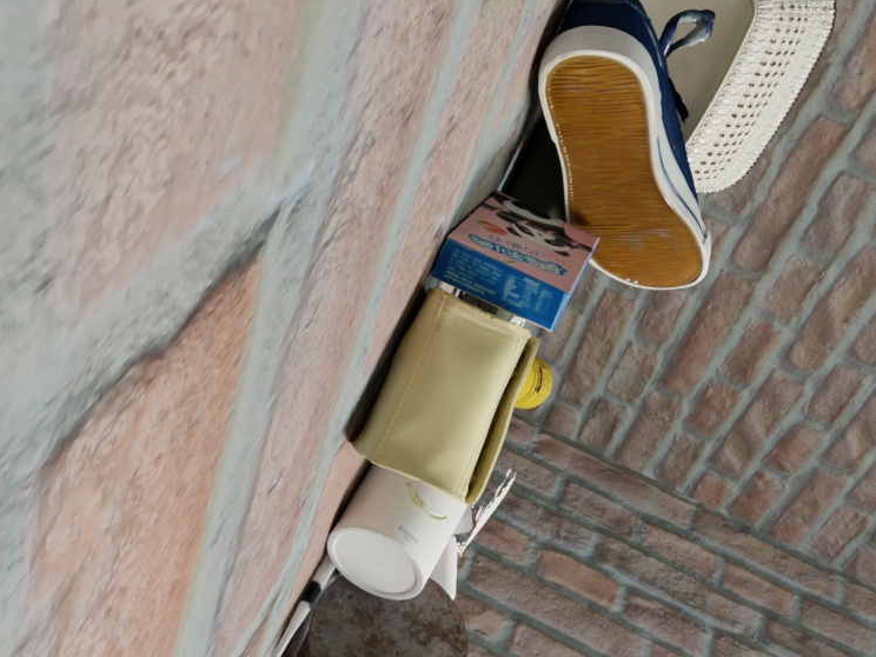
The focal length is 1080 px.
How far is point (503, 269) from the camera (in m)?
0.734
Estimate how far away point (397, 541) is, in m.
0.791
